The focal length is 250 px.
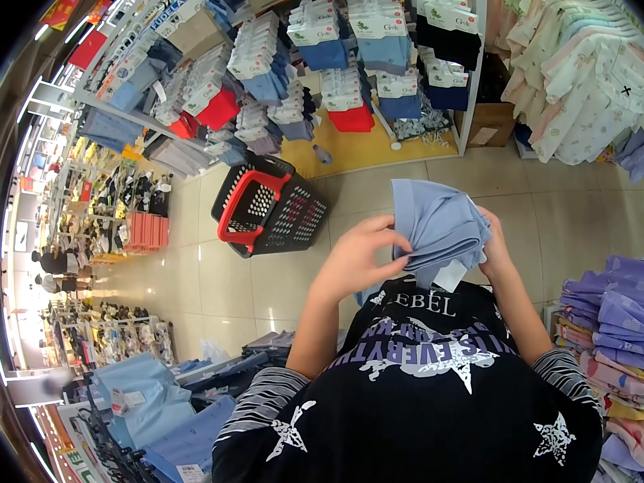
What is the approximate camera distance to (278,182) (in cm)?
82.8

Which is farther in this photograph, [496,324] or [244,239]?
[244,239]

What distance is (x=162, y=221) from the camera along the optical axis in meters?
2.146

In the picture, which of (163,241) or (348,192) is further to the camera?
(163,241)

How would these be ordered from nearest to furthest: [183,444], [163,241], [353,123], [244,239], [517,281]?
[517,281] < [183,444] < [353,123] < [244,239] < [163,241]

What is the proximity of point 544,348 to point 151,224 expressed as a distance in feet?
8.906

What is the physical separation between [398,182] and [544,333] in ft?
1.076

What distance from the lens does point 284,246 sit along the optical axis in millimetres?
1177

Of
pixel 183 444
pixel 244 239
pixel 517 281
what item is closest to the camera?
pixel 517 281

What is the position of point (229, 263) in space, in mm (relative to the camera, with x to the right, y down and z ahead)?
(-701, 162, 1779)

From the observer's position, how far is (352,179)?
4.621 ft

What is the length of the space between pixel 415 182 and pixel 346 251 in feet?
0.454

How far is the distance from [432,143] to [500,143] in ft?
1.425

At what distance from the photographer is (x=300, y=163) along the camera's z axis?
5.012 ft

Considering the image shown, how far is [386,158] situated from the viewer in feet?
4.320

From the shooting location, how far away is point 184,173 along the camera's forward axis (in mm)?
1157

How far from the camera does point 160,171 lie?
244.9cm

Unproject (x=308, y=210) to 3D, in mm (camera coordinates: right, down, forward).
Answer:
(-64, -153, 1211)

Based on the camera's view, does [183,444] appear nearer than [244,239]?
Yes

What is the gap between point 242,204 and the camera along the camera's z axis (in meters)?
1.301

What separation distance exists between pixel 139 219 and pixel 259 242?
1792 millimetres

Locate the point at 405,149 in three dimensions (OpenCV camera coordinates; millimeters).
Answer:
(463, -529, 1280)

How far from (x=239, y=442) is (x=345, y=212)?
1337 millimetres
